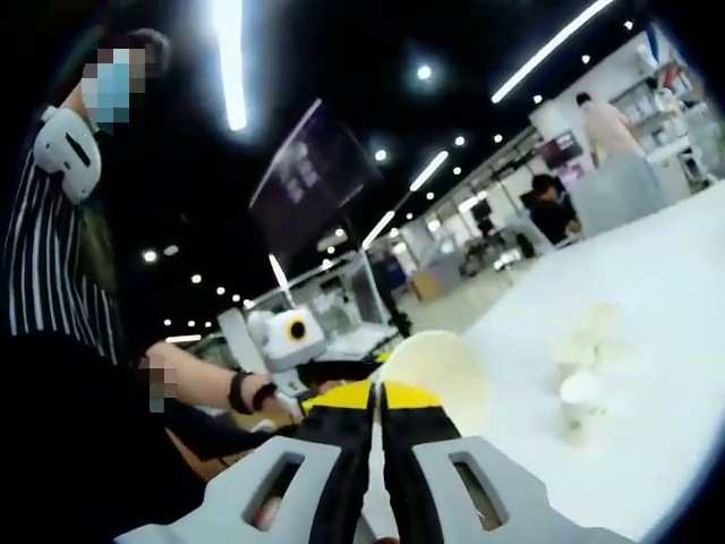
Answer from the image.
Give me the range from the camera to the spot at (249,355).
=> Somewhere near 220.3 inches.
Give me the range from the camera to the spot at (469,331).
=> Somewhere near 29.3 inches.
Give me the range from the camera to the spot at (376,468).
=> Somewhere near 12.9 inches.
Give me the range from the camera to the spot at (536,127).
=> Somewhere near 133.9 inches.
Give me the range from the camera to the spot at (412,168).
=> Somewhere near 174.9 inches.
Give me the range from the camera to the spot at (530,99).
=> Somewhere near 118.5 inches.
